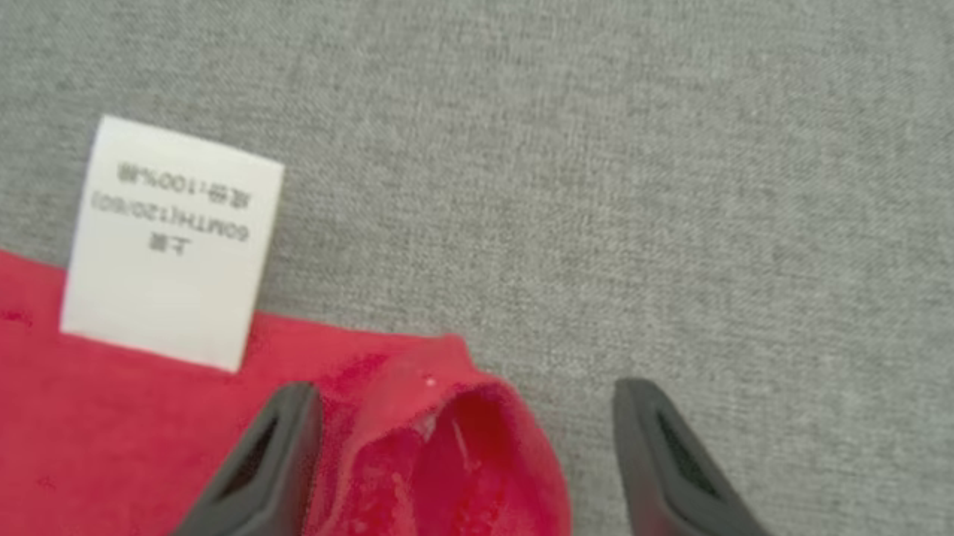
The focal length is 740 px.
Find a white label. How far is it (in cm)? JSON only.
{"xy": [176, 193], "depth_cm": 10.3}
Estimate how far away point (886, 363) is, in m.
0.13
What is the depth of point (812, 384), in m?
0.12
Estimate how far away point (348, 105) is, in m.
0.14
